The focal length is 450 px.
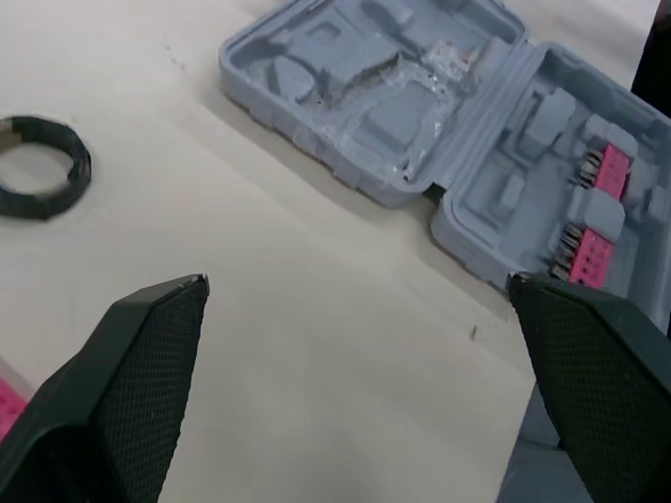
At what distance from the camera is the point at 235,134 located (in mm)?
211

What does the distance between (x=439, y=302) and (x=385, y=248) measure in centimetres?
3.4

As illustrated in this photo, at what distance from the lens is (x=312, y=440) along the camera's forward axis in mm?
158

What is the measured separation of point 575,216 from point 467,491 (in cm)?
14.7

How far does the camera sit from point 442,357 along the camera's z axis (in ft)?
0.619

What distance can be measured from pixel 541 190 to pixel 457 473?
0.509 ft

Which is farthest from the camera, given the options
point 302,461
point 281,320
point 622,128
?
point 622,128

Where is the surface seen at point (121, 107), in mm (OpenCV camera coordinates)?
(-97, -65, 199)

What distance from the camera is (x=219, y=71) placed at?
0.226 m

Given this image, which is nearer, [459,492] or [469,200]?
[459,492]

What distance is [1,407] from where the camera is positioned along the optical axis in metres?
0.125

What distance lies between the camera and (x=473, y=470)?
17.1 centimetres

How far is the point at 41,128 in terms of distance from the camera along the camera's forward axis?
180 mm

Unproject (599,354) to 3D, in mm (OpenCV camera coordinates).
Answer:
(41, 16, 71)

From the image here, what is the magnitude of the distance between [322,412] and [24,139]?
0.526ft

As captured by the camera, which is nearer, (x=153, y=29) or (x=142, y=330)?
(x=142, y=330)

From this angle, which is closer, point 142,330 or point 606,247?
point 142,330

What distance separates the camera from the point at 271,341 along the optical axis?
6.71 inches

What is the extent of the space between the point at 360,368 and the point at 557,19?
35.5 cm

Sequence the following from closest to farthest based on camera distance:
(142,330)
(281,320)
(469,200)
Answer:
(142,330), (281,320), (469,200)

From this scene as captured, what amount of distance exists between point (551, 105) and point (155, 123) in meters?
0.227

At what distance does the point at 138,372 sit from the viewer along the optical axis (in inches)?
2.60

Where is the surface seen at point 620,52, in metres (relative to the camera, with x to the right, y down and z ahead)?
(0.238, -0.167, 0.379)
